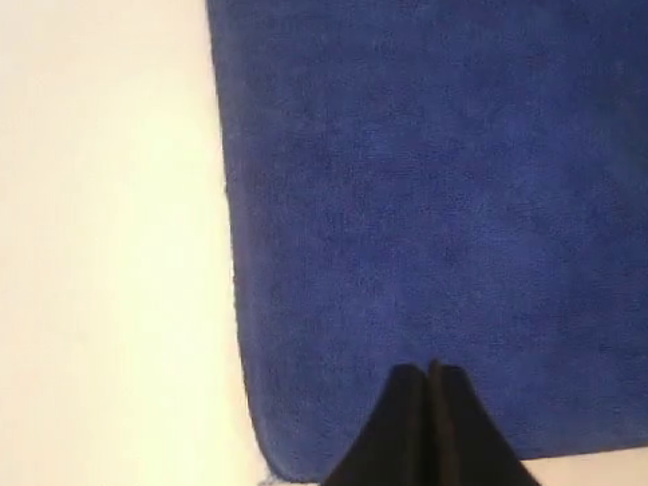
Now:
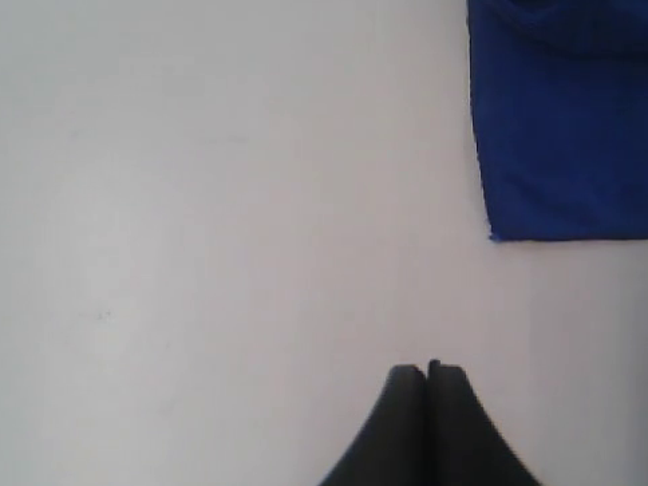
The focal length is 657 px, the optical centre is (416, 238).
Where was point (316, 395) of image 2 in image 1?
out of view
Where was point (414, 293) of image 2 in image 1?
out of view
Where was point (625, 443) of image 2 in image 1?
out of view
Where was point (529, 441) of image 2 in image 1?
out of view
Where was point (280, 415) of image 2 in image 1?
out of view
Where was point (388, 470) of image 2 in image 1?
on the gripper
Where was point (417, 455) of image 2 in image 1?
on the gripper
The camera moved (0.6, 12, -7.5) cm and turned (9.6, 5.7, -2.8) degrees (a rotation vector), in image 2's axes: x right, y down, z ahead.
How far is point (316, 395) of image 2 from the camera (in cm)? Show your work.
In image 1: out of view, so can't triangulate
Depth by eye ~ 30.5 cm
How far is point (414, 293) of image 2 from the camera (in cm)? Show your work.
In image 1: out of view, so can't triangulate
Depth by eye ~ 32.0 cm
